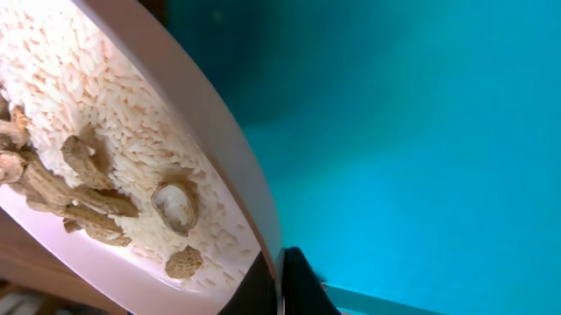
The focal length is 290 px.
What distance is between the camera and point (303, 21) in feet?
0.540

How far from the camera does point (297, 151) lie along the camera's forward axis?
0.694 feet

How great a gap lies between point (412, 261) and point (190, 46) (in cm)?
24.2

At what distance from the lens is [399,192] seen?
8.28 inches

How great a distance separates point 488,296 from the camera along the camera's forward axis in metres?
0.244

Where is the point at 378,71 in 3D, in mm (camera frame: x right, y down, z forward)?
(58, -52, 170)

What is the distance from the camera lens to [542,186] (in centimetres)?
18.5

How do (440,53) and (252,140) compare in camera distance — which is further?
(252,140)

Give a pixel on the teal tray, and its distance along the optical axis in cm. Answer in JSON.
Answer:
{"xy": [421, 131], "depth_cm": 18.3}

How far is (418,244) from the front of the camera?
0.760ft

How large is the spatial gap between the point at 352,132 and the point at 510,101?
0.091 m

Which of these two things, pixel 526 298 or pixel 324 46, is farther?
pixel 526 298

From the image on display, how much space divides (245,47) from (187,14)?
0.041 m

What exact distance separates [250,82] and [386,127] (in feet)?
0.311

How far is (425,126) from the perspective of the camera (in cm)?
18.1

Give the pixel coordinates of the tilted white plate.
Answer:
(219, 149)

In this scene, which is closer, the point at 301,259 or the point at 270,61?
the point at 301,259

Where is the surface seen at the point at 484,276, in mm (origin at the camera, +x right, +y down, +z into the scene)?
(169, 99, 234)

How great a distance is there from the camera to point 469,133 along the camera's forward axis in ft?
0.582
